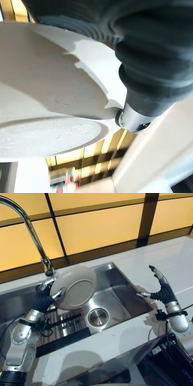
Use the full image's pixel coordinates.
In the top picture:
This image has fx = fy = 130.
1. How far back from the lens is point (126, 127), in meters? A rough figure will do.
about 0.13 m
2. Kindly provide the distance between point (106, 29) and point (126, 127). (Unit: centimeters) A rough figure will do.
about 9 cm
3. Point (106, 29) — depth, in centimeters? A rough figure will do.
about 8 cm
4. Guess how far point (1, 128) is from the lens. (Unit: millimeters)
about 127 mm
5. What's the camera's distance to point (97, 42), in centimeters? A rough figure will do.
about 10 cm
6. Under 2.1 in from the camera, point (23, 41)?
no
